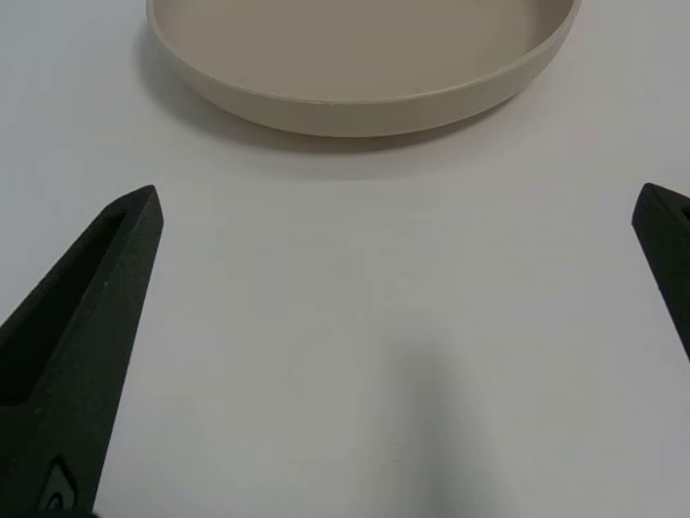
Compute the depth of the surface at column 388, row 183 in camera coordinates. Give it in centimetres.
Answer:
Approximately 25.8cm.
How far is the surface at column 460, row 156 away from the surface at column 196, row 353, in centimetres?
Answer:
Approximately 13.6cm.
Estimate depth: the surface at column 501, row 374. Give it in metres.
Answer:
About 0.199m.
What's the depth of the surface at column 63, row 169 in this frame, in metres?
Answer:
The camera is 0.278m from the surface at column 63, row 169.
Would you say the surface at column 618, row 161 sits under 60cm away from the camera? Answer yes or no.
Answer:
yes
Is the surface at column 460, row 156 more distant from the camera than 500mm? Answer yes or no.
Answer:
no
